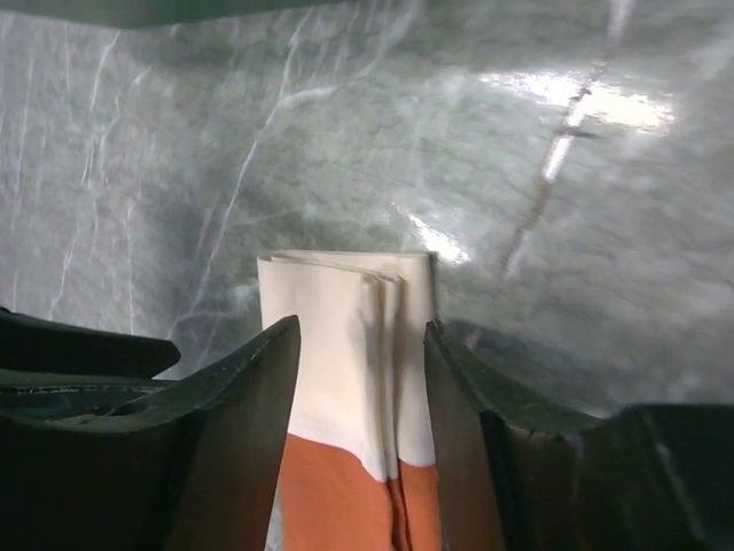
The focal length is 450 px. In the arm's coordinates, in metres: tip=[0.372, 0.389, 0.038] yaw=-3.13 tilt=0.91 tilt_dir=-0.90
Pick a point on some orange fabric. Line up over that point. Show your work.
Orange fabric: at (335, 507)
Where the gripper would land: (376, 322)
Error right in the image ≈ -0.022 m
Error up in the image ≈ -0.084 m
Image right, in the arm's axes = (cos(yaw), sin(yaw)) = (cos(-3.13), sin(-3.13)) = (-1.000, -0.012)
Image up, in the arm's axes = (-sin(yaw), cos(yaw)) = (0.012, -1.000)
Move = error right × image right + error up × image up = -0.022 × (-1.000, -0.012) + (-0.084) × (0.012, -1.000) = (0.021, 0.084) m
New position = tip + move = (0.372, 0.389) + (0.021, 0.084) = (0.393, 0.473) m
Length of the move = √(0.021² + 0.084²) = 0.087 m
Lined up to begin with (within 0.02 m)? 0.087 ≥ 0.02, so no
